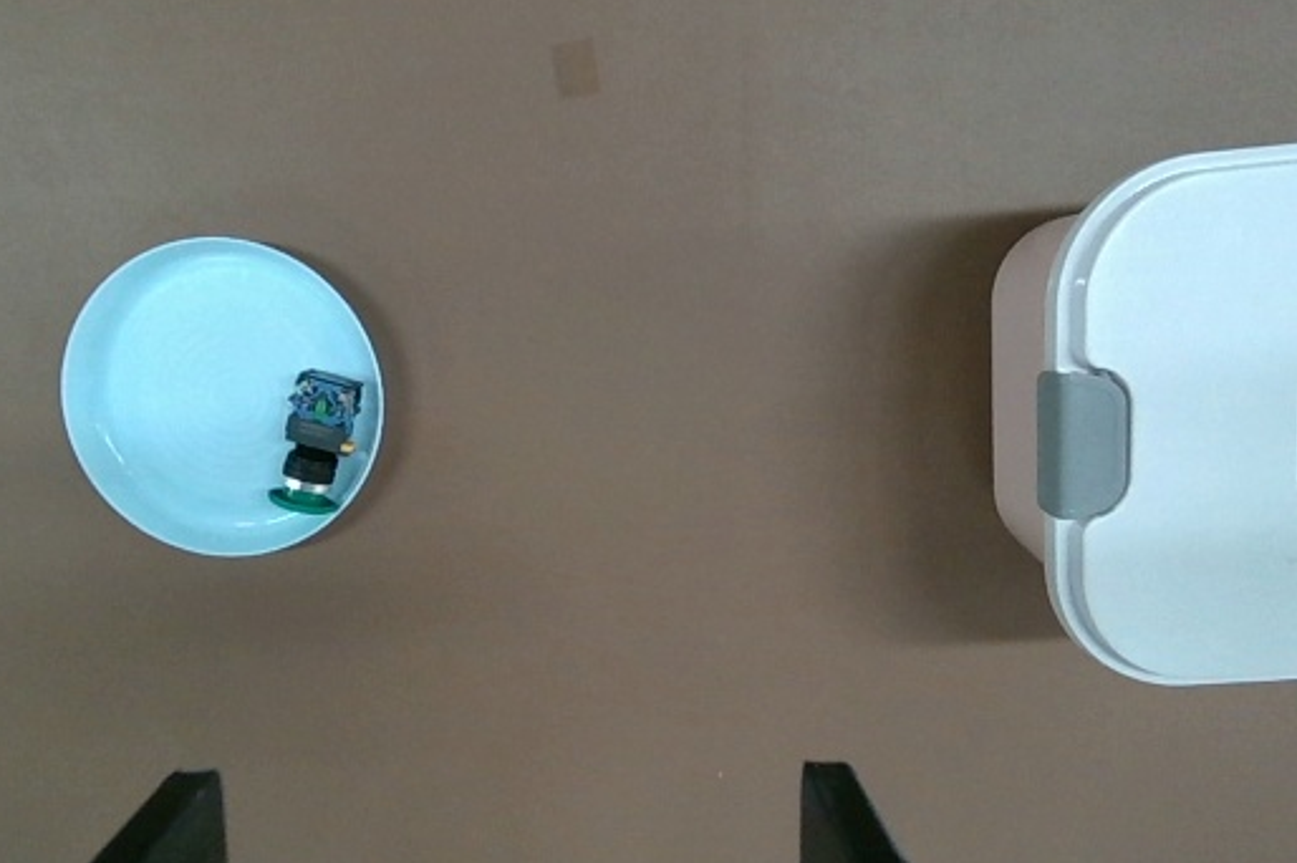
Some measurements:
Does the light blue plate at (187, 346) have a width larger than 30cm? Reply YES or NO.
NO.
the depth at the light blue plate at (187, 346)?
~57.0cm.
